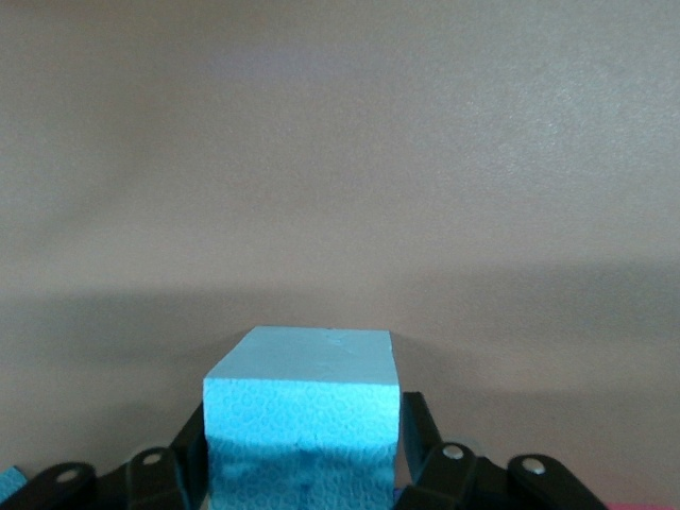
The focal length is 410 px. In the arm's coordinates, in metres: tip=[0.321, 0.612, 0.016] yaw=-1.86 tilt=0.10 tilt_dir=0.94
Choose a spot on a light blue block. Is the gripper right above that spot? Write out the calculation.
Light blue block: pixel (301, 403)
Spot straight below the gripper: (315, 406)
Error right in the picture ≈ 0.002 m
Error up in the picture ≈ 0.020 m
Picture right, in the arm's axes = (cos(yaw), sin(yaw)) = (cos(-1.86), sin(-1.86)) = (-0.285, -0.958)
Picture up, in the arm's axes = (-sin(yaw), cos(yaw)) = (0.958, -0.285)
Move = error right × picture right + error up × picture up = 0.002 × (-0.285, -0.958) + 0.020 × (0.958, -0.285) = (0.019, -0.008) m
Target = tip + move = (0.321, 0.612) + (0.019, -0.008) = (0.340, 0.604) m
Distance to move = √(0.019² + (-0.008)²) = 0.021 m
Lined up (within 0.02 m)? 0.021 ≥ 0.02, so no
